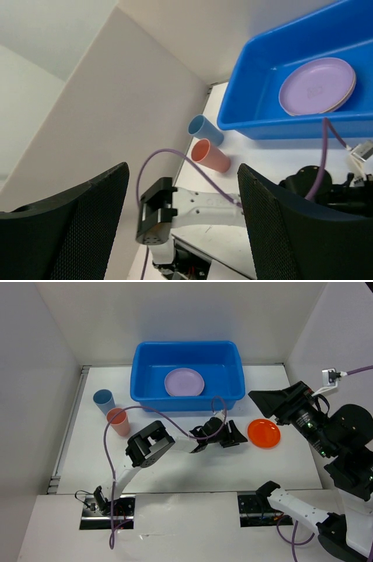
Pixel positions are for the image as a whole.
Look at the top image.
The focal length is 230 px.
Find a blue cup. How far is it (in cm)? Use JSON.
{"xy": [205, 129], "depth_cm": 82.6}
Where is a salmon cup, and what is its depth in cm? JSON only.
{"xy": [211, 155], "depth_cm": 74.1}
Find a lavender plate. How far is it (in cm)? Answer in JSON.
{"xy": [317, 86], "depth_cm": 66.6}
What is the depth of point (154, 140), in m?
1.004
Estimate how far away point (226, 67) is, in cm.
102.7
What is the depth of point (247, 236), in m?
0.633
